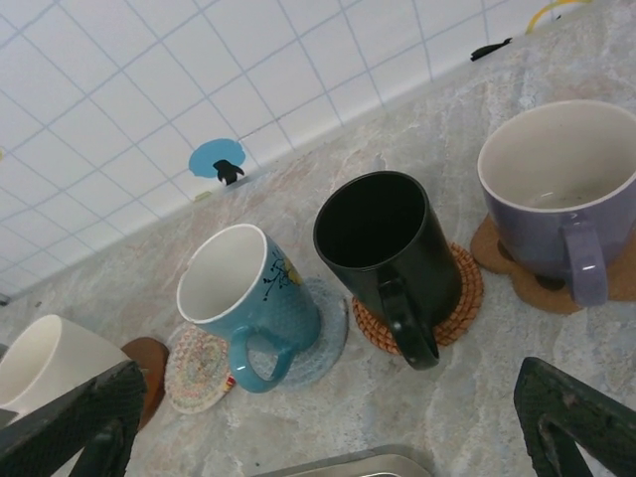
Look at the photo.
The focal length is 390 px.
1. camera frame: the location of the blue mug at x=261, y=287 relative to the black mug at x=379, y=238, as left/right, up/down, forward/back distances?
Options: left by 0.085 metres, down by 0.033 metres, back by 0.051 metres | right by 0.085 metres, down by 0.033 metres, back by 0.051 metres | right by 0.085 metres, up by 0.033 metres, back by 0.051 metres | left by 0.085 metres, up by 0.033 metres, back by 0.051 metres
left by 0.085 metres, down by 0.033 metres, back by 0.051 metres
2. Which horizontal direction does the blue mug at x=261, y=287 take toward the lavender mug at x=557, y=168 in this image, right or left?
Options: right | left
right
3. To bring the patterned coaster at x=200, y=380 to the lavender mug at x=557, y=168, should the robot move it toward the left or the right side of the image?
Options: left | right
right
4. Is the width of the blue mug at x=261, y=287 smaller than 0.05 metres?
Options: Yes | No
No
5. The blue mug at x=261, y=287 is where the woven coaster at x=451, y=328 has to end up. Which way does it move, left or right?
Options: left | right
left
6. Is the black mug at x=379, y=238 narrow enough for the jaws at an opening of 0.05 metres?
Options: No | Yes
No
